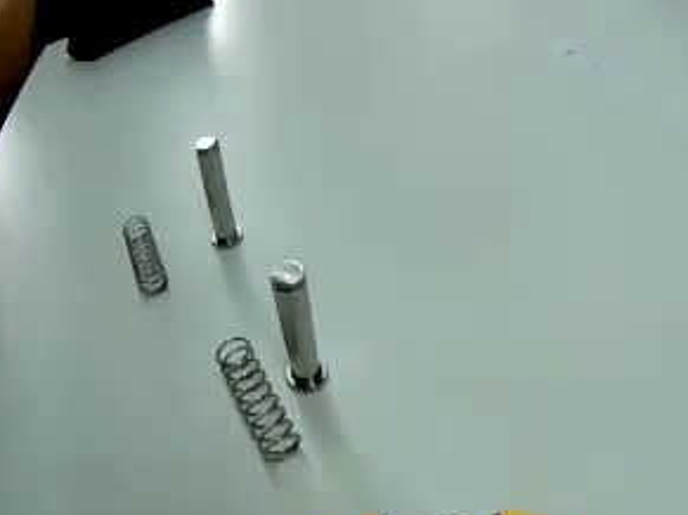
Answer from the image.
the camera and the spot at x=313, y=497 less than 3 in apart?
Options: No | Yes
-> No
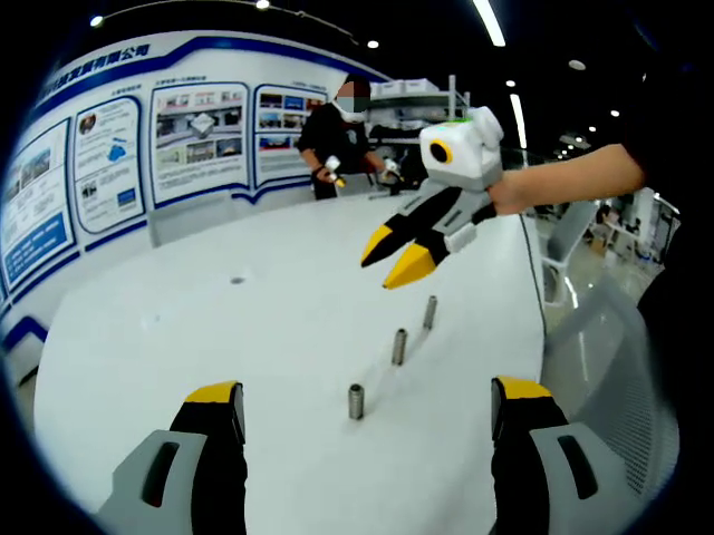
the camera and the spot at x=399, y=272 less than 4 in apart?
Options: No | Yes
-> No
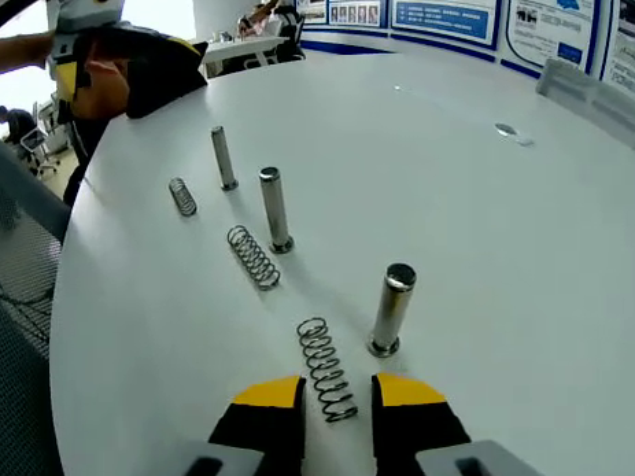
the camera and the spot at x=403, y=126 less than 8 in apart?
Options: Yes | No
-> No
